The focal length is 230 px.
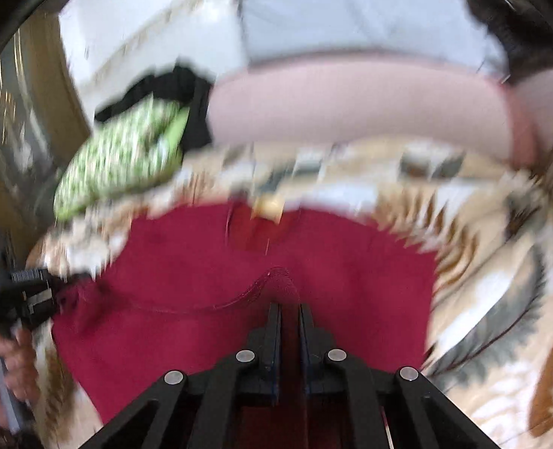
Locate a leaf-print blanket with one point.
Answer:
(489,304)

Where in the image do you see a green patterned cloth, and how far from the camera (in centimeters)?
[117, 161], 40.8 centimeters

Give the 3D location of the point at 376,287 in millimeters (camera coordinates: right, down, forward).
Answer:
(84, 51, 177)

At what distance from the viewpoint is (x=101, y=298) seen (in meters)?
0.23

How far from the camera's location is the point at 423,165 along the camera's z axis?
1.006 ft

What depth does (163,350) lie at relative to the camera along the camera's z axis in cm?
17.5

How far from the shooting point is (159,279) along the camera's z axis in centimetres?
24.3

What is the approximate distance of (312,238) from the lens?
246 mm

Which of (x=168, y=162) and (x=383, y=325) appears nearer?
(x=383, y=325)

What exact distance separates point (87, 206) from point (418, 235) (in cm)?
75.0

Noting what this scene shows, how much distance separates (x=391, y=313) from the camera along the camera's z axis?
0.506 feet

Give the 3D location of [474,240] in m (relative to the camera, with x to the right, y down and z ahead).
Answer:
(0.219, 0.010, 0.187)

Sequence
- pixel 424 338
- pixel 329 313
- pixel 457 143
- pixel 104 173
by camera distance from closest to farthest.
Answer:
pixel 424 338, pixel 329 313, pixel 457 143, pixel 104 173

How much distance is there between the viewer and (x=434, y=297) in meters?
0.15

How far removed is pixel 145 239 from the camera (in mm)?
299

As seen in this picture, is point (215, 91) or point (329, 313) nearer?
point (329, 313)

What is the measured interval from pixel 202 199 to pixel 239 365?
0.32 m

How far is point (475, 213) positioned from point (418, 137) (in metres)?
0.17

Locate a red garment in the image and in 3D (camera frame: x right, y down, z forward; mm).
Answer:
(207, 270), at (-75, 50, 243)

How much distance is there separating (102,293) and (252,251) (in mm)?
213
